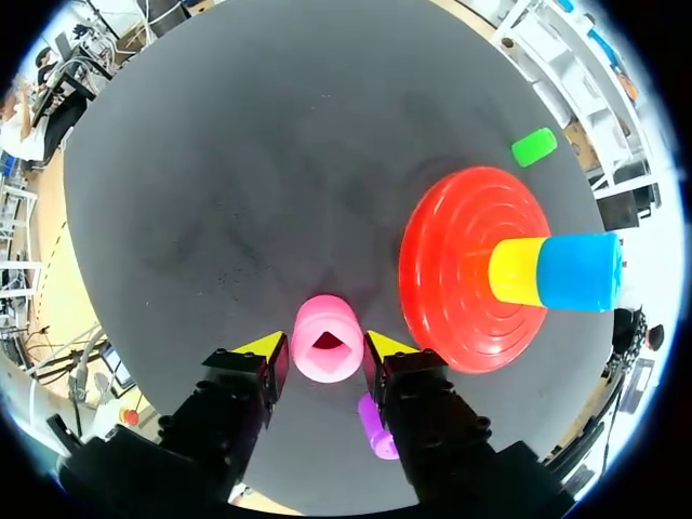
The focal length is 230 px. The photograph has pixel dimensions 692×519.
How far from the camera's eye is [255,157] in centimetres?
15.1

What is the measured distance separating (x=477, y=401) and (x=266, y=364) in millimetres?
211

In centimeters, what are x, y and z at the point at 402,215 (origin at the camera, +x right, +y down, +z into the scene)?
(4.9, -2.6, 15.5)

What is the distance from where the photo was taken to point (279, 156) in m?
0.152

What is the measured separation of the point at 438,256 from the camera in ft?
0.433

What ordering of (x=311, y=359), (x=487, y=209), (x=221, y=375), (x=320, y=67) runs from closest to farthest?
(x=221, y=375), (x=311, y=359), (x=487, y=209), (x=320, y=67)

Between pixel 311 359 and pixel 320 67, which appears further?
pixel 320 67

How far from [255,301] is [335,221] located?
77 millimetres

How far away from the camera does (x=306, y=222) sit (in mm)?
151

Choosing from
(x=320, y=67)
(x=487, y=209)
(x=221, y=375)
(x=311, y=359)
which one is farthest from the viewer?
(x=320, y=67)

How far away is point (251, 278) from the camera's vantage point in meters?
0.148

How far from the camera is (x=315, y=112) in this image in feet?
0.511

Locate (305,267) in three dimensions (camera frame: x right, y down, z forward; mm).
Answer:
(-18, 10, 150)

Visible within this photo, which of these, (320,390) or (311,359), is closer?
(311,359)

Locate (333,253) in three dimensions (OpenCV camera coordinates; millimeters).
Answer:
(1, 1, 151)

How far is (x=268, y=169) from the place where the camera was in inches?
5.97

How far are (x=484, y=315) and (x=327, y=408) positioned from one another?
13.6 centimetres

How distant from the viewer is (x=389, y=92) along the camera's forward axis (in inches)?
6.32

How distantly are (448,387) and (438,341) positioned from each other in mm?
75

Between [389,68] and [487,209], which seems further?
[389,68]

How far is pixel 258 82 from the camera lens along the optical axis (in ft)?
0.507

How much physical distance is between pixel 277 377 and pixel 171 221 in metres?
0.144

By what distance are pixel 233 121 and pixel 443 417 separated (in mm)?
219
